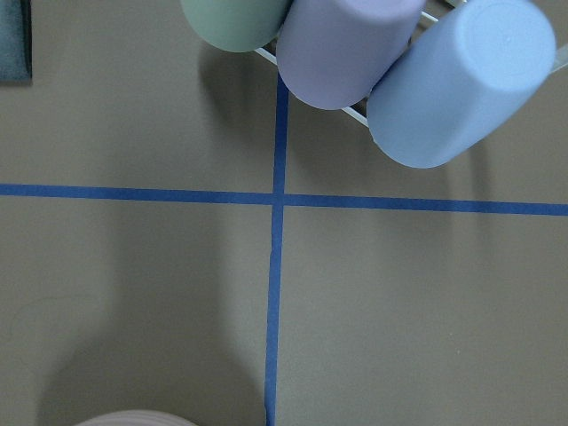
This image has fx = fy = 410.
Hey, which is nearer the camera, point column 252, row 18 or point column 231, row 399? -> point column 252, row 18
Work out how far point column 243, row 134 is from the camera's viewpoint. (in mm) Leave out the unit. -> 354
Tell me if point column 477, row 101 is farther away than point column 25, row 345. -> no
